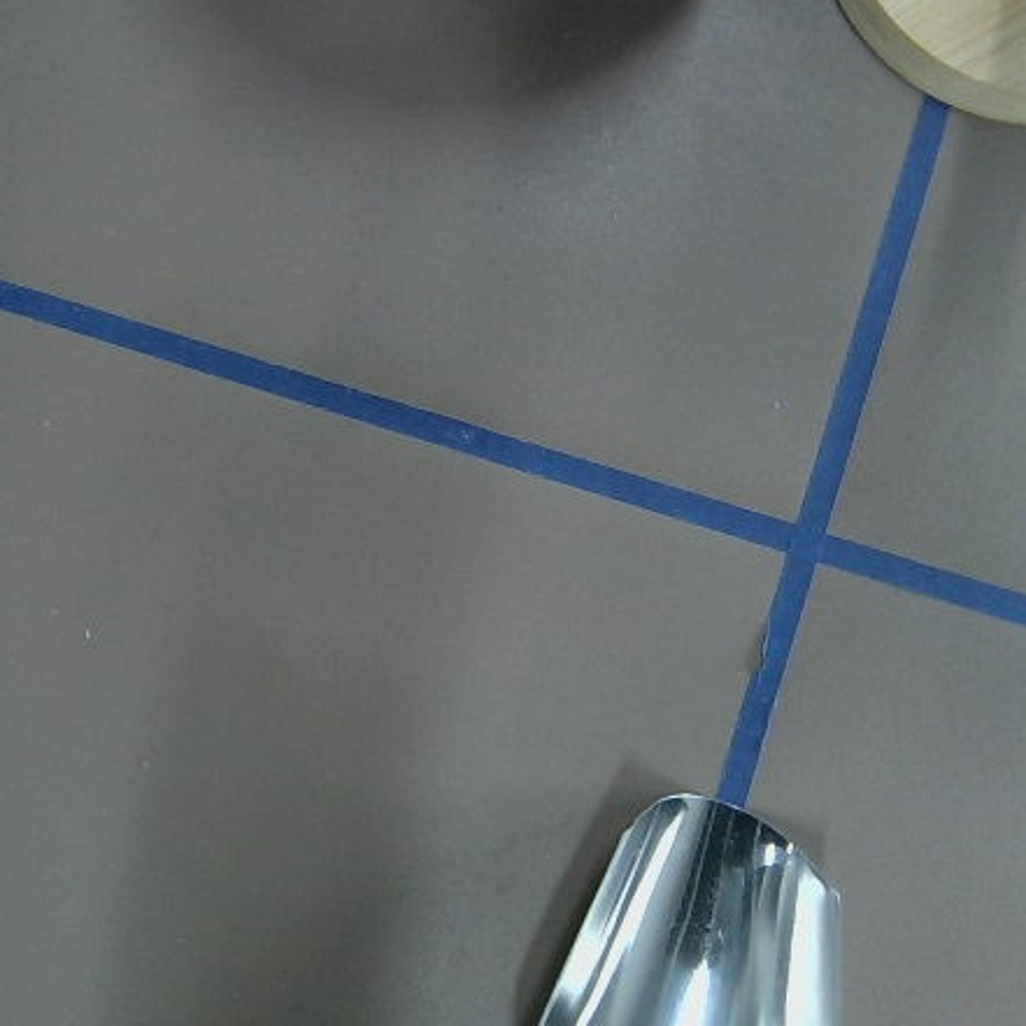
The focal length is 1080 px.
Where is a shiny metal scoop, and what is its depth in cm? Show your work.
Pixel: (710, 922)
Edges: (589, 910), (838, 910)
Span in the image = 838 - 589 = 249 px
Real span ≈ 7.9 cm
Distance from the camera = focal length * real span / span in the image = 1080 * 7.9 / 249 = 34.3 cm
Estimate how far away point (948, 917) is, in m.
0.34
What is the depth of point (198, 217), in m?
0.37
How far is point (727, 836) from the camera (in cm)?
33.8
